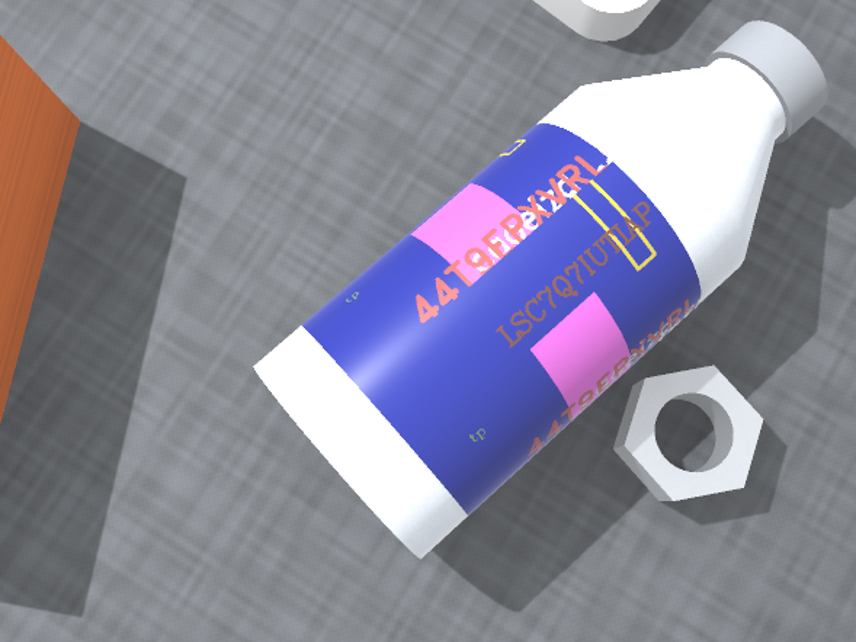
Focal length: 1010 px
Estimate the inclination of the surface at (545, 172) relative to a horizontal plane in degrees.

30

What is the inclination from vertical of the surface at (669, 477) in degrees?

90

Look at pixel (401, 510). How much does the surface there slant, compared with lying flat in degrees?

41

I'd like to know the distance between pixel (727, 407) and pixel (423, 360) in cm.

9

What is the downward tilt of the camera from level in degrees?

80

